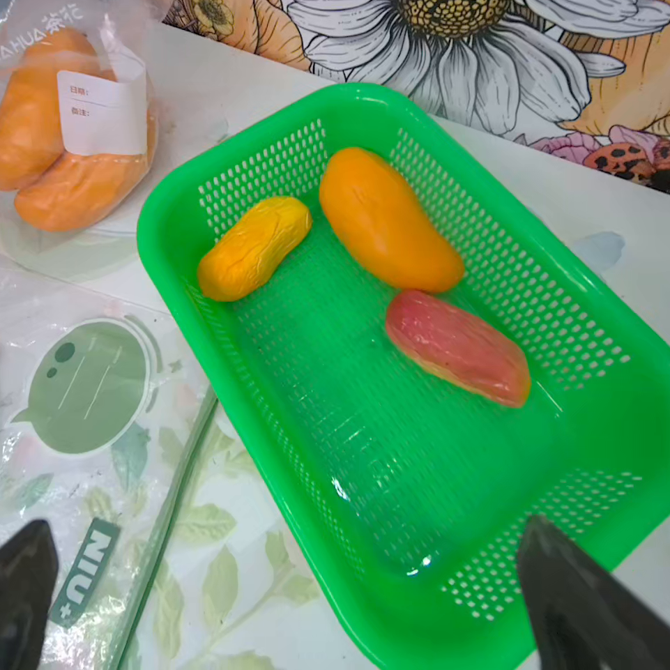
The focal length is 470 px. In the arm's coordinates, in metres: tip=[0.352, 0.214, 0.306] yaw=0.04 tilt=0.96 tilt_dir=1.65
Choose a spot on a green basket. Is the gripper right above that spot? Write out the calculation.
Green basket: at (258, 152)
Where the gripper would land: (303, 542)
Gap right in the image ≈ -0.038 m
Gap up in the image ≈ 0.281 m
Image right, in the arm's axes = (cos(yaw), sin(yaw)) = (cos(0.04), sin(0.04)) = (0.999, 0.040)
Image up, in the arm's axes = (-sin(yaw), cos(yaw)) = (-0.040, 0.999)
Move = gap right × image right + gap up × image up = -0.038 × (0.999, 0.040) + 0.281 × (-0.040, 0.999) = (-0.049, 0.279) m
Goal = tip + move = (0.352, 0.214) + (-0.049, 0.279) = (0.303, 0.493) m
Distance to move = √((-0.049)² + 0.279²) = 0.283 m
Lined up (within 0.02 m)? 0.283 ≥ 0.02, so no
